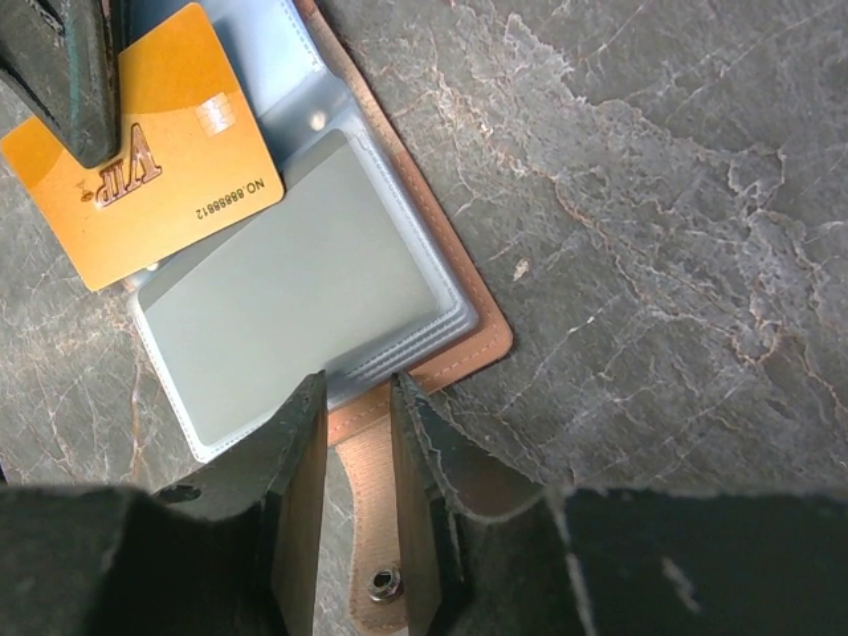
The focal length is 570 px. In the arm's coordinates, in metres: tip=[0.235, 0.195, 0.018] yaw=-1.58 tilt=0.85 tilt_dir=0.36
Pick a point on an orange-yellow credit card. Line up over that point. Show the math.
Orange-yellow credit card: pixel (190, 178)
Going straight down, the gripper lands at: (358, 384)
Error right in the picture ≈ -0.050 m
Error up in the picture ≈ 0.055 m
Picture right, in the arm's axes = (cos(yaw), sin(yaw)) = (cos(-1.58), sin(-1.58)) = (-0.009, -1.000)
Picture up, in the arm's axes = (-sin(yaw), cos(yaw)) = (1.000, -0.009)
Move = error right × picture right + error up × picture up = -0.050 × (-0.009, -1.000) + 0.055 × (1.000, -0.009) = (0.055, 0.050) m
Goal = tip + move = (0.235, 0.195) + (0.055, 0.050) = (0.290, 0.245) m
Distance to move = √(0.055² + 0.050²) = 0.074 m
Already lined up (within 0.02 m)? 0.074 ≥ 0.02, so no
